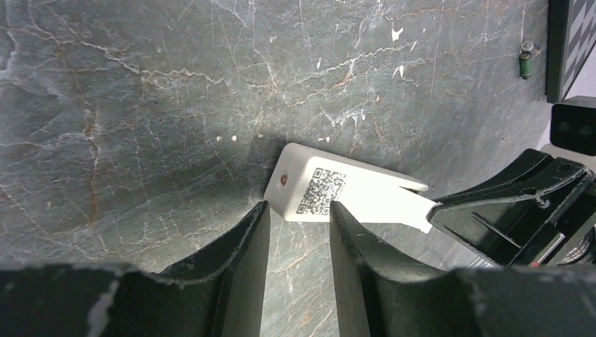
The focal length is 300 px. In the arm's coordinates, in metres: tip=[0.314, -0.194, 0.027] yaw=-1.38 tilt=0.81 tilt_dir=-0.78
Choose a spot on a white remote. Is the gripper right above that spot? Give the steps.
White remote: at (317, 177)
Where the gripper would land: (298, 207)
Error right in the picture: about 0.009 m
Error up in the picture: about 0.015 m
Picture right, in the arm's axes = (cos(yaw), sin(yaw)) = (cos(-1.38), sin(-1.38)) = (0.190, -0.982)
Picture up, in the arm's axes = (-sin(yaw), cos(yaw)) = (0.982, 0.190)
Move = error right * picture right + error up * picture up = 0.009 * (0.190, -0.982) + 0.015 * (0.982, 0.190) = (0.016, -0.006) m
New position = tip + move = (0.314, -0.194) + (0.016, -0.006) = (0.330, -0.200) m
Distance to move = sqrt(0.016^2 + (-0.006)^2) = 0.017 m
Lined up (within 0.02 m)? 0.017 < 0.02, so yes
